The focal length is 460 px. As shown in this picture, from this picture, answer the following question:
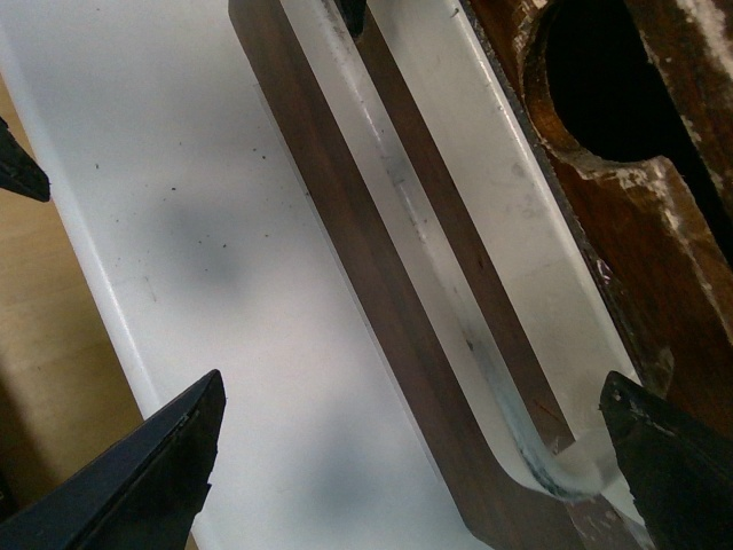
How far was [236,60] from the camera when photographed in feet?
0.90

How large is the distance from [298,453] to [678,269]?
0.657 ft

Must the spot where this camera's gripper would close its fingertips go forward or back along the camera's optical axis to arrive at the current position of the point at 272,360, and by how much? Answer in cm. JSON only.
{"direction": "forward", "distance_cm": 14.5}

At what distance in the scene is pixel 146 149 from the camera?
9.72 inches

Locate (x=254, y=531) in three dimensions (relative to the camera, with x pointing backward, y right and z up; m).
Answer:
(-0.225, -0.056, -0.125)

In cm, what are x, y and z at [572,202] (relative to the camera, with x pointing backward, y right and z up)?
(-10.5, 4.7, 1.8)

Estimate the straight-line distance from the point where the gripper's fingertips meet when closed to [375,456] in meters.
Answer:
0.17

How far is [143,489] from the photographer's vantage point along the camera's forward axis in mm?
70

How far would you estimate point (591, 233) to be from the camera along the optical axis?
4.11 inches

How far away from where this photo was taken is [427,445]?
0.859 ft

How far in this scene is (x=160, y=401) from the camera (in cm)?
22.4

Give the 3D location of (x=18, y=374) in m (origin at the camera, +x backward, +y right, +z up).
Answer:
(-0.828, -0.638, -0.171)

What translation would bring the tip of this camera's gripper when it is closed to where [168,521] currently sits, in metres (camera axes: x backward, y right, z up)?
(0.023, -0.042, -0.019)

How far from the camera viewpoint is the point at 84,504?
2.46 inches

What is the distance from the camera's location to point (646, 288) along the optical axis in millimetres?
101

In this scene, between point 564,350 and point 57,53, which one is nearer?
point 564,350

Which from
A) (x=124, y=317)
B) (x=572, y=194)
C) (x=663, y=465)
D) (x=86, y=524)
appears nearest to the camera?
(x=86, y=524)

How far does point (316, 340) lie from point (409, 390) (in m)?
0.06

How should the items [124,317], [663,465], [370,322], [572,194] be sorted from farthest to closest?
[370,322] → [124,317] → [572,194] → [663,465]

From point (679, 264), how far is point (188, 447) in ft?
0.34

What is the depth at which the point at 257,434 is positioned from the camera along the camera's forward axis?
0.23 meters

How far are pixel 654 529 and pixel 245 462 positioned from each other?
19.1 cm

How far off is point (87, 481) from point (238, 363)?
0.575ft

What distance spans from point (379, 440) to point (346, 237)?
0.12 m

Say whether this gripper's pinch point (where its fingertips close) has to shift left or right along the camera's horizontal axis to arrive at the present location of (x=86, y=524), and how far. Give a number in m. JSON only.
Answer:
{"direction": "left", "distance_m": 0.045}

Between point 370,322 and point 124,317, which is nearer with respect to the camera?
point 124,317
